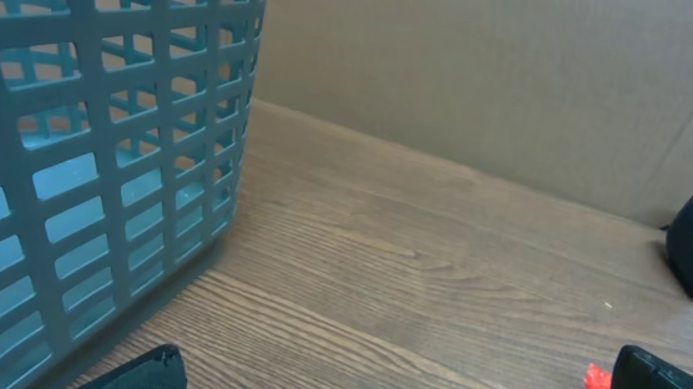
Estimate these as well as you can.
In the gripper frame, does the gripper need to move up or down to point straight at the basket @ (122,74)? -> Move the gripper up.
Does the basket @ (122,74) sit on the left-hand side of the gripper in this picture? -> yes
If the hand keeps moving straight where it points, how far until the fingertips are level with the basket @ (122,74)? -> Looks like 11.2 centimeters.
